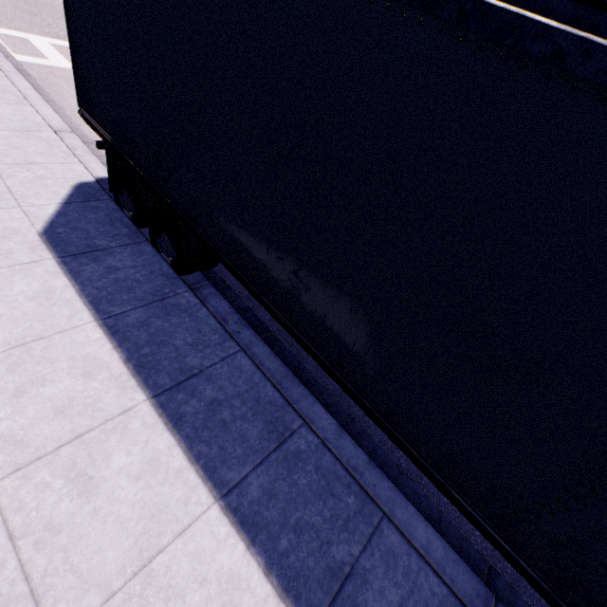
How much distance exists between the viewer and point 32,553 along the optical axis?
2.24 meters

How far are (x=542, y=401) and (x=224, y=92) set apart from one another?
3.44m

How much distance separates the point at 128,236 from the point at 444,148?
4.74 metres

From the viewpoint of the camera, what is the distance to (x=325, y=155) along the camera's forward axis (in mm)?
2277

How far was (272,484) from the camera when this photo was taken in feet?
10.1

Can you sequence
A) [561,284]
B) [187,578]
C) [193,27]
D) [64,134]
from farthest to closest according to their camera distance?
[64,134] → [193,27] → [187,578] → [561,284]

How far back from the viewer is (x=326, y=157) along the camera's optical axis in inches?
89.7

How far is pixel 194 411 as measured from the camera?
332cm

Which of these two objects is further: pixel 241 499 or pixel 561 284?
pixel 241 499

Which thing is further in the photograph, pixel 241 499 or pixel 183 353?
pixel 183 353

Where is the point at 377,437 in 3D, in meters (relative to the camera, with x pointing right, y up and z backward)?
(1.00, -1.83, -4.15)

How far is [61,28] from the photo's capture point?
11844 millimetres

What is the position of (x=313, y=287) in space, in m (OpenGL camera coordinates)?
(0.09, 0.15, -2.83)

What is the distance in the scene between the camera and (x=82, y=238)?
4.49m

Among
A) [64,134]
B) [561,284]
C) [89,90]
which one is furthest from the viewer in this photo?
[64,134]

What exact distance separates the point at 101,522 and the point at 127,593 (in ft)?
1.80

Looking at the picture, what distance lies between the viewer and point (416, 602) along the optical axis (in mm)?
2807

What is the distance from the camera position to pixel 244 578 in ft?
8.30

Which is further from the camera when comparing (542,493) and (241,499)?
(241,499)

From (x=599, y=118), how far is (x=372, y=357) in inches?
77.1

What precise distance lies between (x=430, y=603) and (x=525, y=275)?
10.4 ft

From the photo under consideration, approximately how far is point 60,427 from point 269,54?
3677mm

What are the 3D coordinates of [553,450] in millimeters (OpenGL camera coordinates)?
(1579, -932, -1917)
